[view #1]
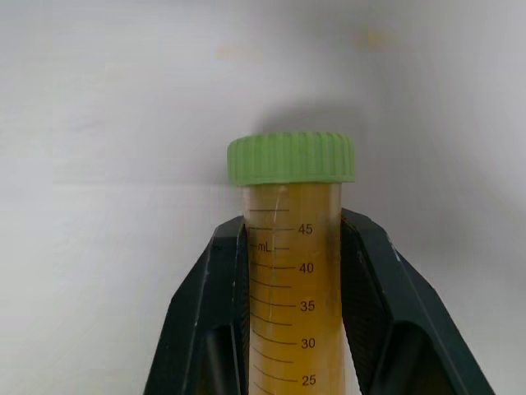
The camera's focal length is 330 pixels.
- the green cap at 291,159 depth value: 8 cm
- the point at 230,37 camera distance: 11 cm
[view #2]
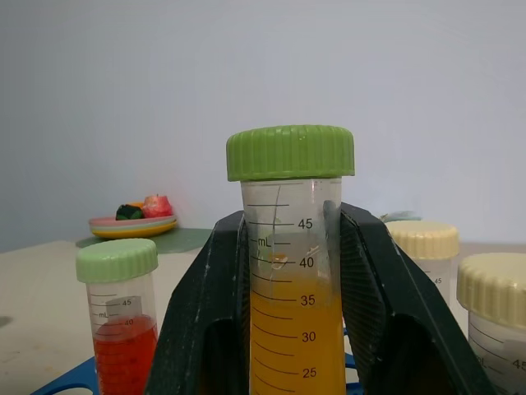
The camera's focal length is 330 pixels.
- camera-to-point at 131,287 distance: 14 cm
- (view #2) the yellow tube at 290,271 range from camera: 8 cm
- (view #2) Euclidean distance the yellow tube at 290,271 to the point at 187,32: 81 cm
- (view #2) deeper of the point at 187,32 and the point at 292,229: The point at 187,32
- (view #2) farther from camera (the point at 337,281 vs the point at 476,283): The point at 476,283
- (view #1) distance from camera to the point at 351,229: 8 cm
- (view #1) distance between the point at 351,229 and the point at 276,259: 2 cm
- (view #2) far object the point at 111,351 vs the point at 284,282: The point at 111,351
